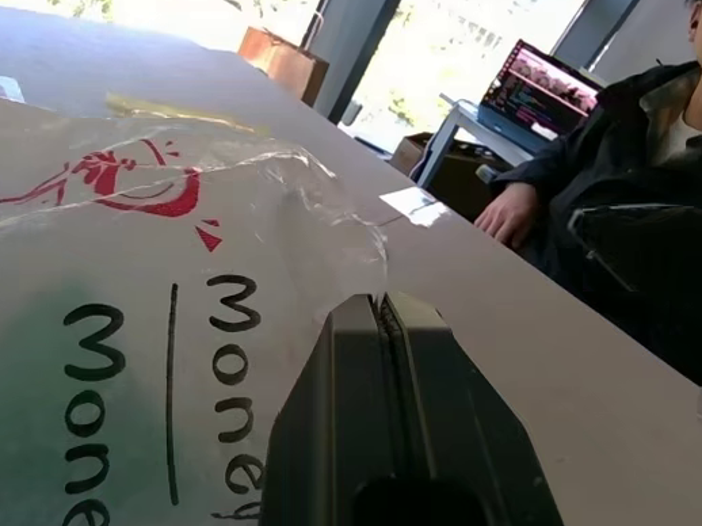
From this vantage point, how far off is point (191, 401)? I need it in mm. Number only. 85
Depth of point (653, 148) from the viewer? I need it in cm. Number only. 86.4
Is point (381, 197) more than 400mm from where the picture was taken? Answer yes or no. Yes.
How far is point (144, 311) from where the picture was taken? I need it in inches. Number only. 3.6
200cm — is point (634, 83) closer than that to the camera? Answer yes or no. Yes.
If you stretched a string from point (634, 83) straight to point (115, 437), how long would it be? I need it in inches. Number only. 40.4
